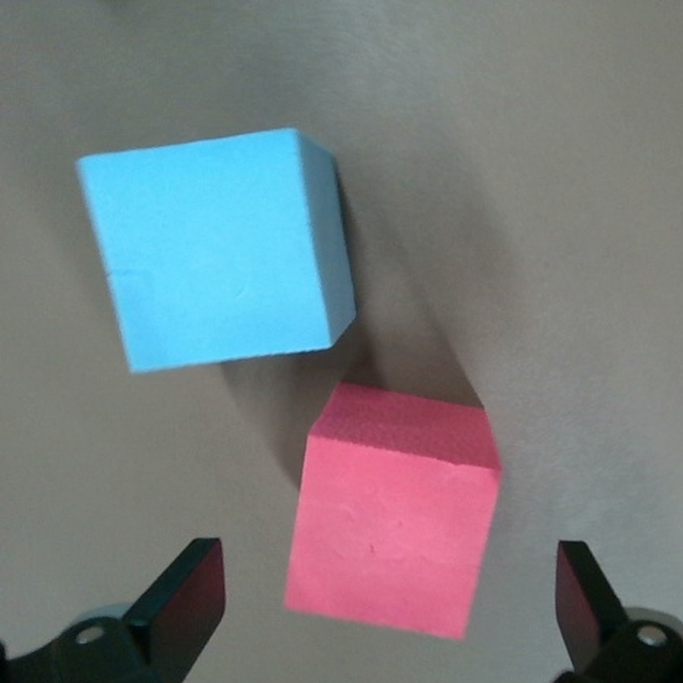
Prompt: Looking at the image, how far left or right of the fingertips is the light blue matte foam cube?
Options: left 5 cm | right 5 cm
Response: left 5 cm

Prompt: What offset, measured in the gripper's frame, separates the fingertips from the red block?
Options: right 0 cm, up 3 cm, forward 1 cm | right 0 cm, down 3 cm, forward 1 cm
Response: right 0 cm, up 3 cm, forward 1 cm

